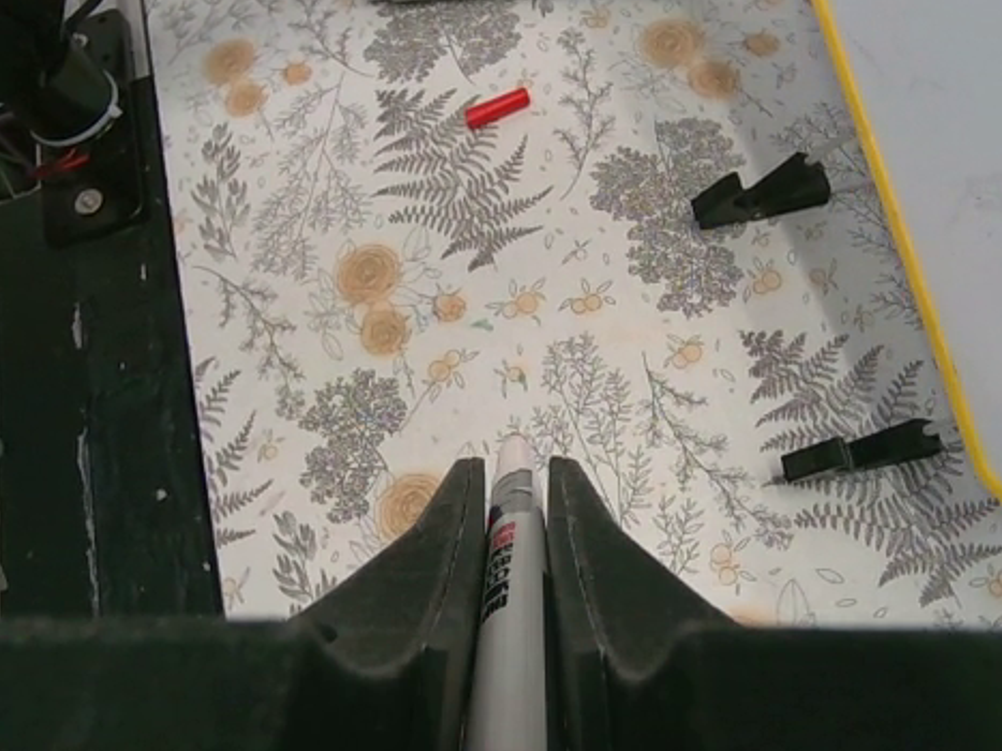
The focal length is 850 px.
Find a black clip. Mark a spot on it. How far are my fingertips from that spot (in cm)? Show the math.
Where the fingertips would meet: pixel (520, 478), depth ~ 14.9 cm
Black clip: pixel (797, 187), depth ~ 44.3 cm
Ahead = object depth - fingertip depth = 44.3 - 14.9 = 29.4 cm
Right of the fingertips ~ 14.3 cm
Down from the fingertips ~ -11.5 cm
Total distance = sqrt(ahead**2 + right**2 + down**2) = sqrt(29.4**2 + 14.3**2 + (-11.5)**2) = 34.7 cm
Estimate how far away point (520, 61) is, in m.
0.540
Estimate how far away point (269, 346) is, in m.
0.485
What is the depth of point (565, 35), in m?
0.543
